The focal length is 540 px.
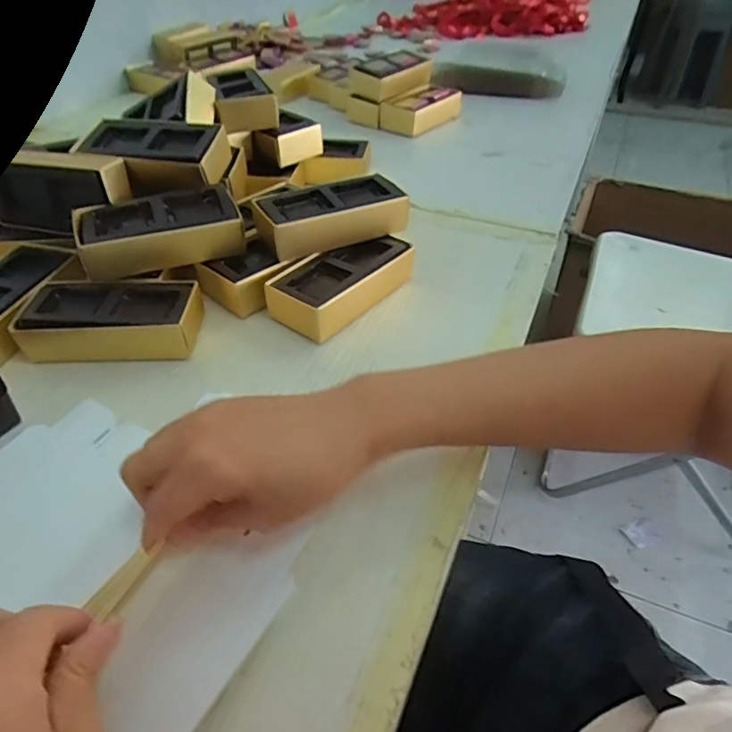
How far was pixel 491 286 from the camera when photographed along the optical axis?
455 mm

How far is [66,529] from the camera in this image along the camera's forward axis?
287 millimetres

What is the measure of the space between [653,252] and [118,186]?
0.99 metres

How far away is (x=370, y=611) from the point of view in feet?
0.83

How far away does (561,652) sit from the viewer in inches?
14.91

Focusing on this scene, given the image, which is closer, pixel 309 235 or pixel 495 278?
pixel 309 235

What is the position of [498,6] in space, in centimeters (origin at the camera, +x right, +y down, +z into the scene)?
(27.9, -75.6, 112.7)

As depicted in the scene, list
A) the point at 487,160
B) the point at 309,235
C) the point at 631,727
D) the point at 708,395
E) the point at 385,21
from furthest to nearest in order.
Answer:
1. the point at 385,21
2. the point at 487,160
3. the point at 309,235
4. the point at 631,727
5. the point at 708,395

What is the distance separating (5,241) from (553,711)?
54.0cm

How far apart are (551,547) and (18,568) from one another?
0.98m

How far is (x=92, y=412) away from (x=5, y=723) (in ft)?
0.65

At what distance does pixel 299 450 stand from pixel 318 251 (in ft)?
0.76

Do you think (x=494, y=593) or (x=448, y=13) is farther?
(x=448, y=13)

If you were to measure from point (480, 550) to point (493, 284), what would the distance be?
0.24 metres

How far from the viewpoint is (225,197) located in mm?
418

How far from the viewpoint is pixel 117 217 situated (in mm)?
406

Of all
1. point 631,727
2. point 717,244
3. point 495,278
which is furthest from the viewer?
point 717,244

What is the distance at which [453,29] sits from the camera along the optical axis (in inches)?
43.72

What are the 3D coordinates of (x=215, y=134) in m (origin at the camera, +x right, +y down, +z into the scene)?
(-0.124, -0.191, 0.441)

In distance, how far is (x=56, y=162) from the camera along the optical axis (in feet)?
1.38

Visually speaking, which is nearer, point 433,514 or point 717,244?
point 433,514

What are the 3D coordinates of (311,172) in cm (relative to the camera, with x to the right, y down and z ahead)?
(-5.9, -21.0, 58.3)

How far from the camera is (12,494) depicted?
29.7 centimetres
